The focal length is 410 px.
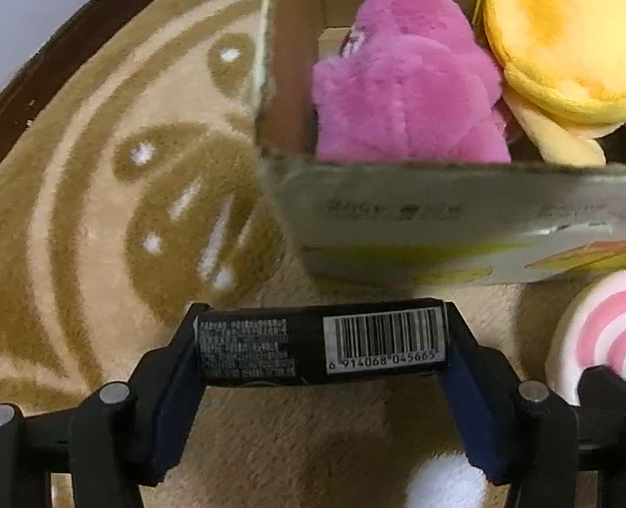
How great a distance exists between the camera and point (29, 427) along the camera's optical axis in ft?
0.227

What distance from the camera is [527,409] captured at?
0.073 m

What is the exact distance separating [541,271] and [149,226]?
168 mm

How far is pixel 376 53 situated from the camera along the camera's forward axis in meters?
0.113

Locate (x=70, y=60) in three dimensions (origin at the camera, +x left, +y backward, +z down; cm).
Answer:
(61.2, -82.0, -46.0)

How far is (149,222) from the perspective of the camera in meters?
0.187

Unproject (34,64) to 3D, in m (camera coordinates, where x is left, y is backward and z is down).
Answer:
(0.670, -0.743, -0.424)

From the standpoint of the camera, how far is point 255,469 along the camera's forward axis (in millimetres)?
141

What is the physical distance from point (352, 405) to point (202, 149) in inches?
5.44

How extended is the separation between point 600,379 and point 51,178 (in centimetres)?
26.6

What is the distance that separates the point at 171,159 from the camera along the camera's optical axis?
0.196 m

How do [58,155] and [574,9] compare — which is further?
[58,155]

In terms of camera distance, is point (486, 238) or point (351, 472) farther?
point (351, 472)

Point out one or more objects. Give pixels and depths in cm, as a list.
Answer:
- dark barcoded packet (319, 347): 10.1 cm
- cardboard box (531, 223): 7.7 cm

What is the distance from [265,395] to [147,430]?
0.082 m

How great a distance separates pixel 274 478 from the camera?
139 millimetres

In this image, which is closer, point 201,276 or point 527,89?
point 527,89

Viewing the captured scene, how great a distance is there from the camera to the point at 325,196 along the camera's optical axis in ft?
0.221
